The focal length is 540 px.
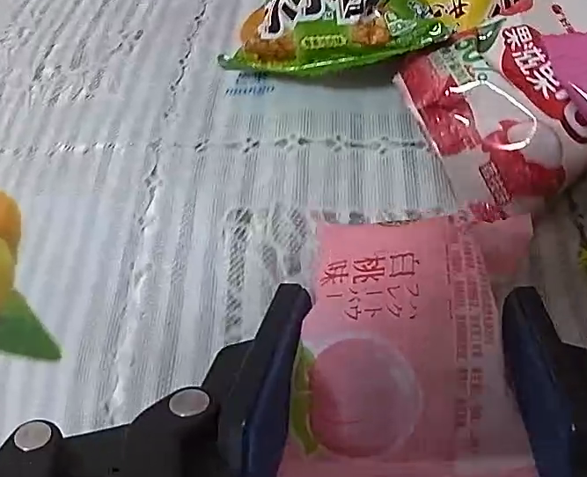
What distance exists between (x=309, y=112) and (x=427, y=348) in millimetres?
92

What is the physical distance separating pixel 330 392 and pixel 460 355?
1.01 inches

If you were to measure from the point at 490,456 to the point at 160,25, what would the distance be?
0.186 meters

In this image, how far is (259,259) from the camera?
0.466 feet

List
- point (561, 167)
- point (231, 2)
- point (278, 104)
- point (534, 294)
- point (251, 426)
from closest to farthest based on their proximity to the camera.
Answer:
1. point (251, 426)
2. point (534, 294)
3. point (561, 167)
4. point (278, 104)
5. point (231, 2)

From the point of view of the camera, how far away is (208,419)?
0.079 meters

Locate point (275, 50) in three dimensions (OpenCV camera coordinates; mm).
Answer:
(-7, -58, 162)

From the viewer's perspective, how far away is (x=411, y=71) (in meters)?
0.153

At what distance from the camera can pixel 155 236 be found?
14.9 centimetres

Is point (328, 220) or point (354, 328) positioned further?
point (328, 220)

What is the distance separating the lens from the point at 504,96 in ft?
0.449

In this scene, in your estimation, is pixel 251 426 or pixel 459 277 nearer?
pixel 251 426

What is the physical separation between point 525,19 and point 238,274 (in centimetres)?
11.3

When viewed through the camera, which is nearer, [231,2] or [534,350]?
[534,350]

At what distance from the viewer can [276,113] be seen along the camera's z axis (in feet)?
0.549

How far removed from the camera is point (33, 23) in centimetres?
20.9

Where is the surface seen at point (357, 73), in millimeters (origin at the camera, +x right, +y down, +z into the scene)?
(21, -55, 173)

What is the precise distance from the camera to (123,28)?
199 mm

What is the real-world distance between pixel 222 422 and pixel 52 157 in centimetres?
12.4

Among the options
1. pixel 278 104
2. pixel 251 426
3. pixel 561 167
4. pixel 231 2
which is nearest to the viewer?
pixel 251 426

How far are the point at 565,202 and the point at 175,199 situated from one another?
0.112m

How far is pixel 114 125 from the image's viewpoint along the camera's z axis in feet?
0.563

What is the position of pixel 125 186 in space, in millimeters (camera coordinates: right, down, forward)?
(-51, -14, 158)
